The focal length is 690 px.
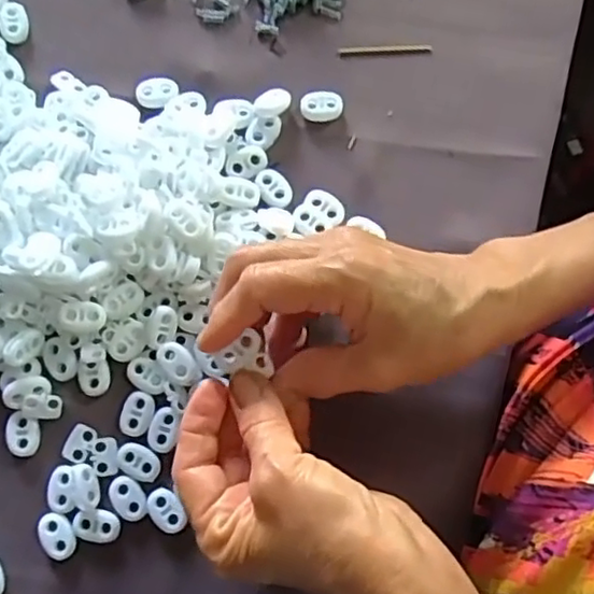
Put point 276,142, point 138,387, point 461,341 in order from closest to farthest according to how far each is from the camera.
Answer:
point 461,341 → point 138,387 → point 276,142

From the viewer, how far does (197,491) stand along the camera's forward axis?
0.917 ft

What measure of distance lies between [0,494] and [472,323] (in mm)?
238

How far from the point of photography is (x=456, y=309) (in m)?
0.279

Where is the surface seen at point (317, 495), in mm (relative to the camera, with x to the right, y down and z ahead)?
(8, 74, 251)

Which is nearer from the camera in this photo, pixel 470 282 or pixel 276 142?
pixel 470 282

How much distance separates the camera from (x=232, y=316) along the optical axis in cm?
28.1

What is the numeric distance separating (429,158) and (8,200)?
8.58 inches

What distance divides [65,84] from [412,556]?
0.298 m

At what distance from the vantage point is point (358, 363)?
285 millimetres

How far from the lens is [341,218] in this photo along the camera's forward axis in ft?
1.193

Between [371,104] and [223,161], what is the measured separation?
0.288ft

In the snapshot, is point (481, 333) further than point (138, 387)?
No

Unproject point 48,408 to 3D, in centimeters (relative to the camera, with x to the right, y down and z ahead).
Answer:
(-12.2, 5.5, 33.5)

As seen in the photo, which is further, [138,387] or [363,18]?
[363,18]

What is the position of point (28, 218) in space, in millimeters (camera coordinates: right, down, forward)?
(-131, -37, 340)

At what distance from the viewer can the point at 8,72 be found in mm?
378

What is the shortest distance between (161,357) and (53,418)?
0.201ft

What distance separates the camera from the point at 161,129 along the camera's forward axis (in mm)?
369

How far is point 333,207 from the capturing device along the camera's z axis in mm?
364

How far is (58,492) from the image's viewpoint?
12.89 inches

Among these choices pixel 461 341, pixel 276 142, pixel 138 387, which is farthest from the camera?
pixel 276 142

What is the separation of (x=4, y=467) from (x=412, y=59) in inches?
12.00
